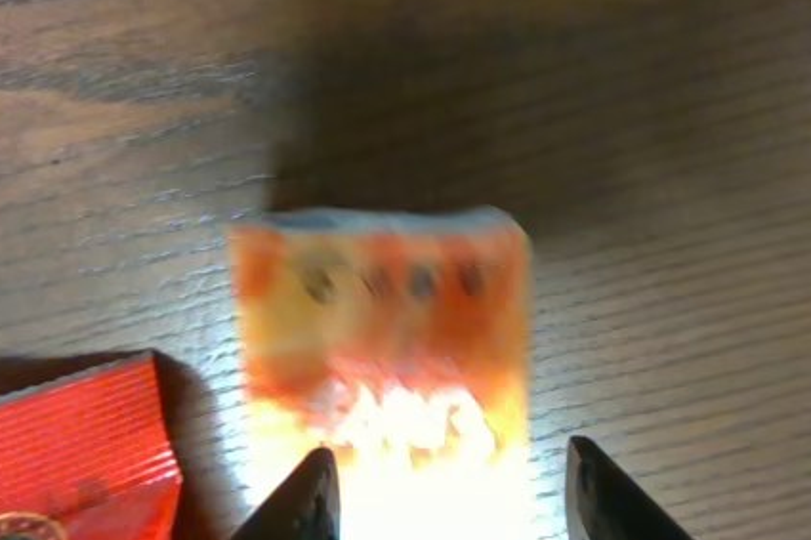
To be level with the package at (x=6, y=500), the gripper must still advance 0.7in.
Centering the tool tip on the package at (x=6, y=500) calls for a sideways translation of 3.3in left.
